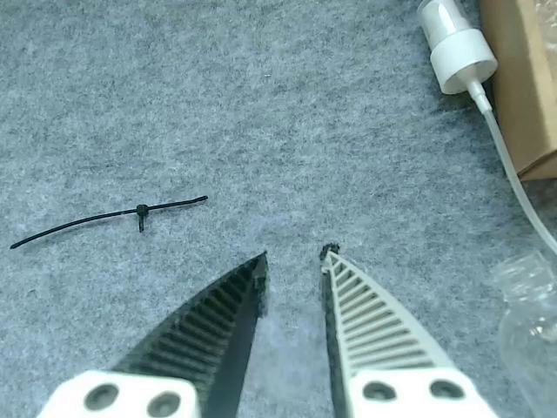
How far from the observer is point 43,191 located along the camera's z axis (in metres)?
0.215

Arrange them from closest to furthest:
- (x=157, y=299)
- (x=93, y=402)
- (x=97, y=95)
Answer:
(x=93, y=402), (x=157, y=299), (x=97, y=95)

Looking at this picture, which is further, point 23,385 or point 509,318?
point 23,385

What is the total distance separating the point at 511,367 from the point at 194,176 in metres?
0.161

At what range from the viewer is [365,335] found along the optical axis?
0.310 ft

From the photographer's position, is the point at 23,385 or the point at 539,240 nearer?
the point at 539,240

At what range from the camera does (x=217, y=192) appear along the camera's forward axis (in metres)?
0.193

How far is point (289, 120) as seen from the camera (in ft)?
0.630

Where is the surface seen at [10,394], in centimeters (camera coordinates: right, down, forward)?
(-13.6, 9.4, 19.8)

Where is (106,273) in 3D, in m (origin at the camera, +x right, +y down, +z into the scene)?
(-0.086, 0.032, 0.199)

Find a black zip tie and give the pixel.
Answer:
(142, 211)

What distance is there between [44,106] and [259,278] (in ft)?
0.586

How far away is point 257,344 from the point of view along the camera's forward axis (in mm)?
177

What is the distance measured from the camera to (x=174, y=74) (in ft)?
0.689

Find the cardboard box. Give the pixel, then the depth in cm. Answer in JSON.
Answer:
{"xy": [524, 87], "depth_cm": 14.4}

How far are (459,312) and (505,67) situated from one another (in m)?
0.101

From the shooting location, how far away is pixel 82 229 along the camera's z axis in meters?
0.206

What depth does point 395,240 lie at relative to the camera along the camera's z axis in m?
0.172

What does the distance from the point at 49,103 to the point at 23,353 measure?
0.135m
